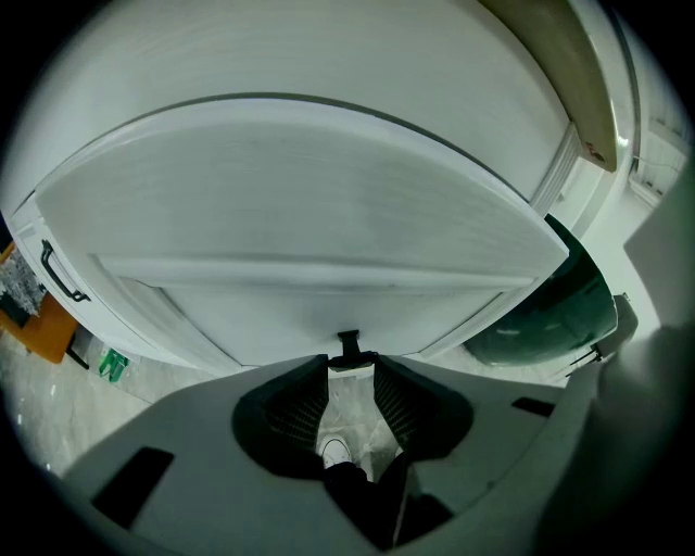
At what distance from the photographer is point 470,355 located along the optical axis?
0.673 meters

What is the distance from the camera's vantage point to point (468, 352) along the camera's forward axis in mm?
684

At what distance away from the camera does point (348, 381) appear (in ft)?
1.756

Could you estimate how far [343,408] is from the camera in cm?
46.4

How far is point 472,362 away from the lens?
654mm

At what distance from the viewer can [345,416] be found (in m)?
0.445
